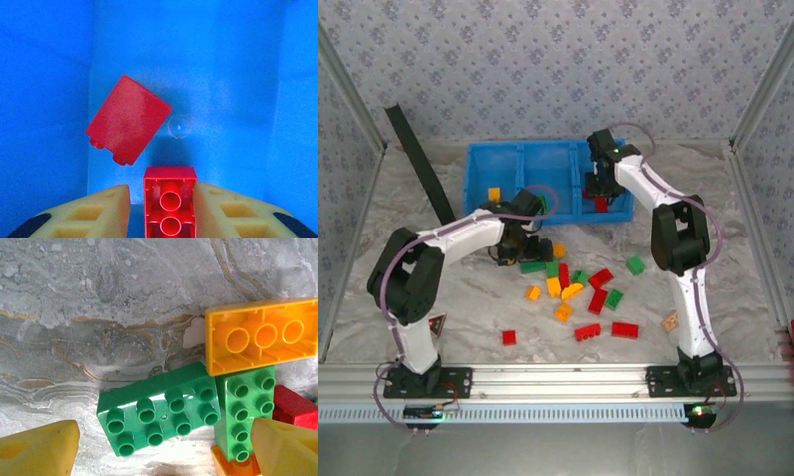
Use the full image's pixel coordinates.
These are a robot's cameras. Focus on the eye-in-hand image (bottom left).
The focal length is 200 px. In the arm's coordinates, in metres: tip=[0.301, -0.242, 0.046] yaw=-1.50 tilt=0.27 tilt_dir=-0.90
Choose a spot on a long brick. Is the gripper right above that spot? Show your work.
Long brick: at (161, 414)
Going straight down, the gripper lands at: (159, 416)
Error right in the picture ≈ 0.001 m
Error up in the picture ≈ 0.001 m
Picture right, in the arm's axes = (cos(yaw), sin(yaw)) = (cos(-1.50), sin(-1.50)) = (0.071, -0.997)
Picture up, in the arm's axes = (-sin(yaw), cos(yaw)) = (0.997, 0.071)
Move = error right × picture right + error up × picture up = 0.001 × (0.071, -0.997) + 0.001 × (0.997, 0.071) = (0.001, -0.001) m
Target = tip + move = (0.301, -0.242) + (0.001, -0.001) = (0.302, -0.243) m
Distance to move = √(0.001² + (-0.001)²) = 0.001 m
Lined up (within 0.02 m)? 0.001 < 0.02, so yes
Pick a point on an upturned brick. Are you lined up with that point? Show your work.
Upturned brick: at (263, 334)
Going straight down, the gripper lands at: (159, 416)
Error right in the picture ≈ 0.055 m
Error up in the picture ≈ 0.042 m
Picture right, in the arm's axes = (cos(yaw), sin(yaw)) = (cos(-1.50), sin(-1.50)) = (0.071, -0.997)
Picture up, in the arm's axes = (-sin(yaw), cos(yaw)) = (0.997, 0.071)
Move = error right × picture right + error up × picture up = 0.055 × (0.071, -0.997) + 0.042 × (0.997, 0.071) = (0.046, -0.052) m
Target = tip + move = (0.301, -0.242) + (0.046, -0.052) = (0.347, -0.294) m
Distance to move = √(0.046² + (-0.052)²) = 0.069 m
Lined up (within 0.02 m)? 0.069 ≥ 0.02, so no
